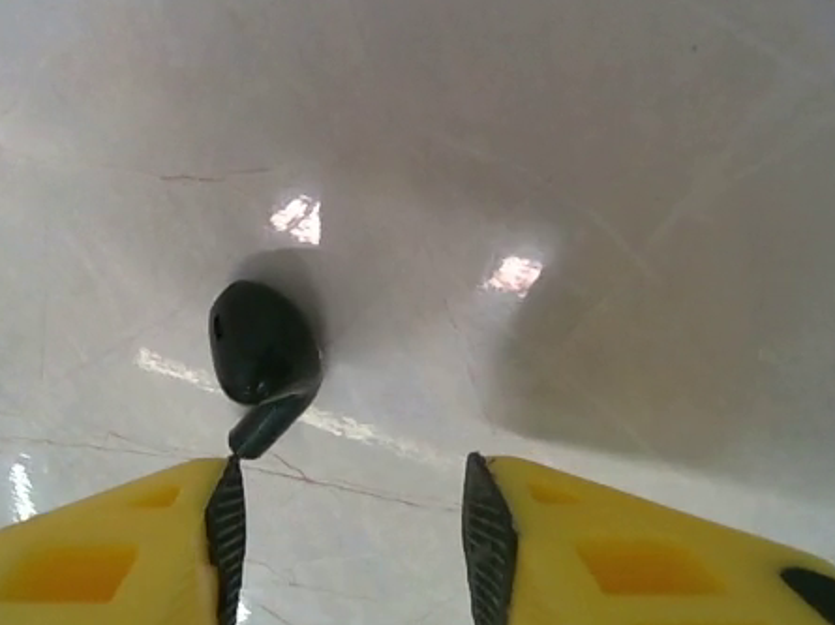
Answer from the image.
**Question:** Where does the glossy black earbud sit laterally compared with the fingertips? (Unit: mm)
**Answer:** Approximately 12 millimetres left.

**Question:** In the gripper's frame of reference, is the glossy black earbud up or down from the jaws' axis, and how much? (Unit: mm)
**Answer:** Roughly 15 millimetres up.

